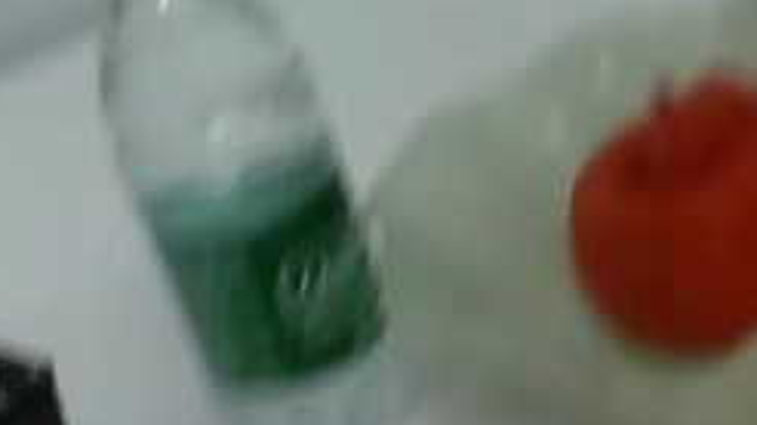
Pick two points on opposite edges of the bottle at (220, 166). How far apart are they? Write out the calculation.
Physical size: about 5.6 cm
Edge pixels: (137, 197), (328, 128)
Size in the image = sqrt((328 - 137)^2 + (197 - 128)^2) = 203 px
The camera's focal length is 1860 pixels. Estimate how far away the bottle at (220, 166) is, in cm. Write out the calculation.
Depth = focal length * physical size / size in the image = 1860 * 5.6 / 203 = 51.3 cm
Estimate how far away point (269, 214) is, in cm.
50.2
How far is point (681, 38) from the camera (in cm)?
59.4
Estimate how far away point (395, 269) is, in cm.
52.8
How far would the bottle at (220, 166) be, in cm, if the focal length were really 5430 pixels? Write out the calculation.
Depth = focal length * physical size / size in the image = 5430 * 5.6 / 203 = 149.8 cm
